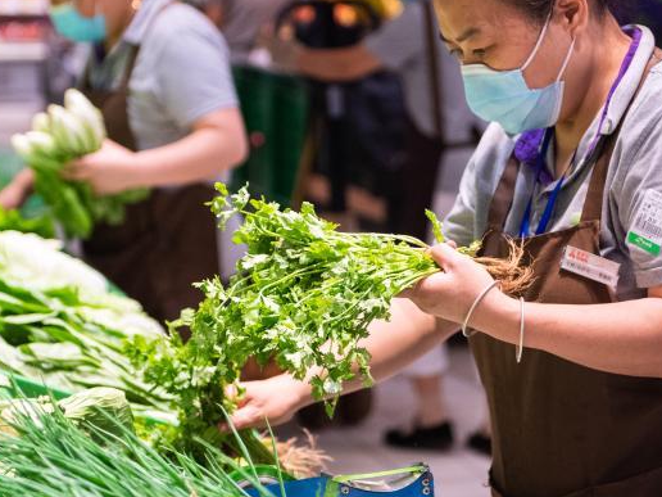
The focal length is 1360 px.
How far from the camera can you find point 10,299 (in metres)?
2.93

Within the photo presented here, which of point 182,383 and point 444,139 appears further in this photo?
point 444,139

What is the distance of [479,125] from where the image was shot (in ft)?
20.1

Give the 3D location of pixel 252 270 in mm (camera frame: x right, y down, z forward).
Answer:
(-119, 33, 2053)

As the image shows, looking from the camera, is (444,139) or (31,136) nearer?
(31,136)

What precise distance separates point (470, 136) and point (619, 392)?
388 cm

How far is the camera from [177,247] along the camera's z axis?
415 centimetres

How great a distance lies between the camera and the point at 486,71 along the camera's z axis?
2.19 metres

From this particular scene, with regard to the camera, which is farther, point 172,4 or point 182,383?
point 172,4

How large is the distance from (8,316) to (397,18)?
3245 mm

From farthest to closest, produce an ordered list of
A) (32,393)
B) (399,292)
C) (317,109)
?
(317,109) → (32,393) → (399,292)

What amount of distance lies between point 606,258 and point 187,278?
221cm

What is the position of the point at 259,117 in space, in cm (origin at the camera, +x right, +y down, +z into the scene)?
(-39, -71, 737)

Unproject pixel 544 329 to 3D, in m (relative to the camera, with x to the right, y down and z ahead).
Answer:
(0.31, 0.12, 1.97)

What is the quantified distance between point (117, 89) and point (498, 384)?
2146 millimetres

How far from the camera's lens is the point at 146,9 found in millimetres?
4069

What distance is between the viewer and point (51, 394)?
7.05 feet

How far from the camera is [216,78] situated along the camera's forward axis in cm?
397

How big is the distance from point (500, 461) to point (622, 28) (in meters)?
0.77

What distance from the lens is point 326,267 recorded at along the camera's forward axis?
2.00 m

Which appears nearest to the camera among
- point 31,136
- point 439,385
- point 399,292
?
point 399,292

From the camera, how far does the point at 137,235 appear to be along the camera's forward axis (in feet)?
13.6

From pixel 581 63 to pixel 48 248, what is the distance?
1.67 meters
